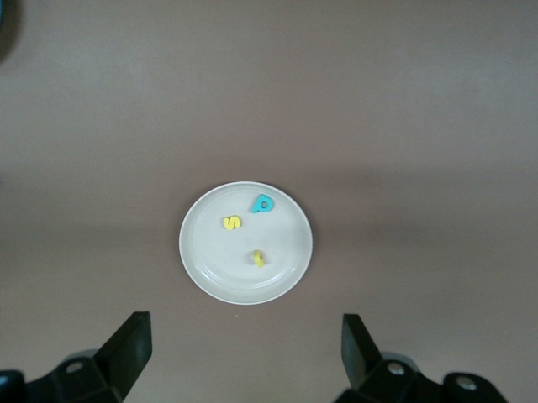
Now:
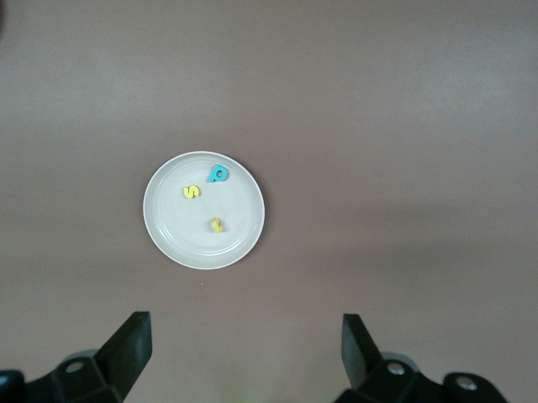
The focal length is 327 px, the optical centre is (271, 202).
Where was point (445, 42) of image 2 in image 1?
[519, 69]
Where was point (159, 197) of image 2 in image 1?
[196, 228]
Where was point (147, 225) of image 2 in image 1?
[182, 256]
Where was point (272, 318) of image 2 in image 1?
[309, 351]
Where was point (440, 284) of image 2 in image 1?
[484, 319]
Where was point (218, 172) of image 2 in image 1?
[263, 203]
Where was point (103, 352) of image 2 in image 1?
on the gripper
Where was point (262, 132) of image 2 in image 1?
[313, 160]
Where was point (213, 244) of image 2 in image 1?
[253, 277]
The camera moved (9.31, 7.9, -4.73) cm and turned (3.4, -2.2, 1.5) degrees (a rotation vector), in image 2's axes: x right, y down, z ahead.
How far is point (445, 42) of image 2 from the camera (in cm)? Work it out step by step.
In image 1: (519, 69)
Lens distortion: small
Without the rotation = (519, 69) rotated by (-3.4, 2.2, -1.5) degrees = (530, 81)
Parallax in x = 530 - 445 = 85 px
Pixels from centre = 530 - 271 = 259 px
Depth = (focal length * move right - pixels from centre * move ahead) / parallax = (327 * 9.31 - 259 * (-4.73)) / 85 = (3044.37 - (-1225.07)) / 85 = 4269.44 / 85 = 50.2 cm
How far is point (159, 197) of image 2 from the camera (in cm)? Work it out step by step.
In image 1: (196, 228)
Lens distortion: small
Without the rotation = (196, 228) rotated by (-3.4, 2.2, -1.5) degrees = (210, 249)
Parallax in y = 249 - 197 = 52 px
Pixels from centre = 249 - 202 = 47 px
Depth = (focal length * move down - pixels from centre * move ahead) / parallax = (327 * 7.9 - 47 * (-4.73)) / 52 = (2583.3 - (-222.31)) / 52 = 2805.61 / 52 = 54.0 cm
